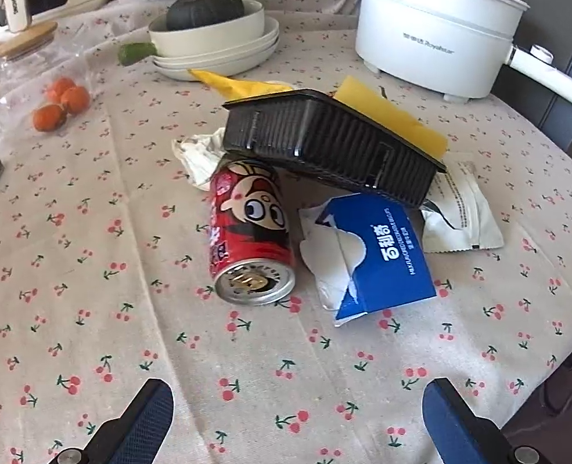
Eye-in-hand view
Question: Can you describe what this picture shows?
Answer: A drink can, a plastic tray, a cardboard box and some wrappers are piled on a table with a floral cloth, with bowls and a white pot behind them.

Question: how far is it the blue tissue pack seen at [371, 256] to the squash seen at [205, 8]
[cm] Just the number.
Answer: 36.1

Question: How far is it from the white electric pot seen at [433, 34] over to the spot seen at [389, 116]? [cm] Just the number.
Answer: 23.4

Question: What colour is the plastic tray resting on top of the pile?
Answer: Black

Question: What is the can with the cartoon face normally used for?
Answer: It is normally used to hold a drink.

